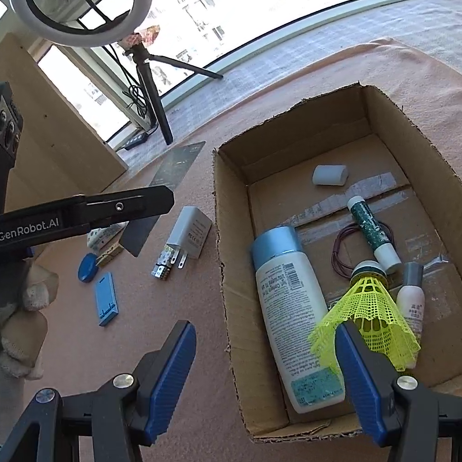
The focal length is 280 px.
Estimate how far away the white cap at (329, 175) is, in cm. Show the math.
Real size ≈ 3.3 cm
Edges: (312, 175), (347, 175)
Size in the image = 347 - 312 = 35 px
Depth = focal length × real size / size in the image = 280 × 3.3 / 35 = 26.4 cm
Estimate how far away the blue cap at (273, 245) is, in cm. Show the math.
Real size ≈ 4.1 cm
Edges: (251, 255), (297, 235)
Size in the image = √((297 - 251)² + (255 - 235)²) = 50 px
Depth = focal length × real size / size in the image = 280 × 4.1 / 50 = 23.0 cm
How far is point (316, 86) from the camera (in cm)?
35.3
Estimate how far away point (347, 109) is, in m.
0.246
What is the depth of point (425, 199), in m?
0.204
